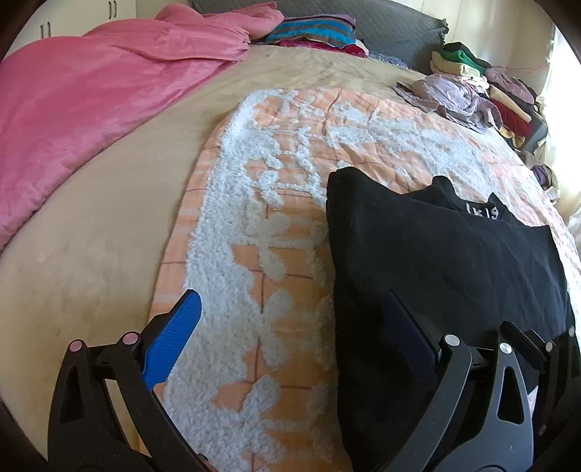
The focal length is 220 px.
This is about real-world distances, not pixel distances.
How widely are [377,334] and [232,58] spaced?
80.5 cm

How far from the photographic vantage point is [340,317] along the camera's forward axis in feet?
0.385

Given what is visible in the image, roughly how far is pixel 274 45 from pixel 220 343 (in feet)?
4.986

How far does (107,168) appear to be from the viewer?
0.736 ft

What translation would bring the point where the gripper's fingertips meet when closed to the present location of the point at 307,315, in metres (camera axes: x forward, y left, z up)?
(0.006, -0.012, -0.019)

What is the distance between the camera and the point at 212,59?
45.8 cm

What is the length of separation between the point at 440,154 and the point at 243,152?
1.040 ft

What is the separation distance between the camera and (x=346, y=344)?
0.357ft

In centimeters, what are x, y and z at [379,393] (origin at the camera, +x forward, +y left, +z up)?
(8.8, -4.7, -8.5)

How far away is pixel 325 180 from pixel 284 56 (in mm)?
892

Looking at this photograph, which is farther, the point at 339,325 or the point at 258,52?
the point at 258,52

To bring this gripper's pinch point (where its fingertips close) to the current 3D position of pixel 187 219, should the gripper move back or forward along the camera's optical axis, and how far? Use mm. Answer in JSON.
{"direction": "forward", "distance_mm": 42}

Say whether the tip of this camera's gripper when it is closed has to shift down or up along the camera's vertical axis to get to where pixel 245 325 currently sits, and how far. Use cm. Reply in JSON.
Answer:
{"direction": "down", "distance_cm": 2.4}

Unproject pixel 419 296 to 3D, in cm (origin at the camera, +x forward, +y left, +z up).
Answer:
(12.0, -8.1, -4.1)

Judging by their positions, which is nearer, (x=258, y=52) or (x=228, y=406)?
(x=228, y=406)

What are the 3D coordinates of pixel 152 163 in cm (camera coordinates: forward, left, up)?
(22.8, 16.8, 8.3)

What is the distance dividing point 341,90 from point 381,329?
14.90 inches

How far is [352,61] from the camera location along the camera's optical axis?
0.844 metres

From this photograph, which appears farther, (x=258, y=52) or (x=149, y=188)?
(x=258, y=52)

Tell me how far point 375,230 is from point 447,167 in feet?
0.846

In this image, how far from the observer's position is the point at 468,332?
0.339ft

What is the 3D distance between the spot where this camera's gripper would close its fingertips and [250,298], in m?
0.028

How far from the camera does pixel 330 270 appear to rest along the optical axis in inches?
6.18

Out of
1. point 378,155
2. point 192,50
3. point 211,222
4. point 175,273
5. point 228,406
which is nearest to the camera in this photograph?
point 228,406

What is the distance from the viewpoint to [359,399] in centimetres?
8.9

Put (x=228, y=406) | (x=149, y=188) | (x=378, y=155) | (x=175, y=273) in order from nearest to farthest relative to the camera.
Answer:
(x=228, y=406) → (x=175, y=273) → (x=149, y=188) → (x=378, y=155)

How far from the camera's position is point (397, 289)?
0.121m
